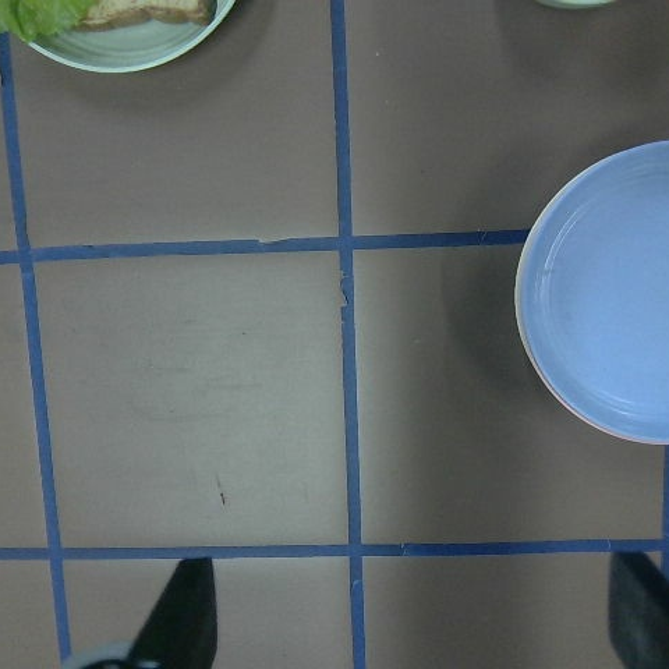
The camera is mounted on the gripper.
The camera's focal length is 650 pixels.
1. L/R offset to the blue plate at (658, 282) from the tips? Don't use digits.
eight inches right
2. Quick one: depth of the blue plate? Don't use digits.
eighteen inches
3. Does the robot need to move its hand up or down, as its camera sees things, to point at the blue plate?
up
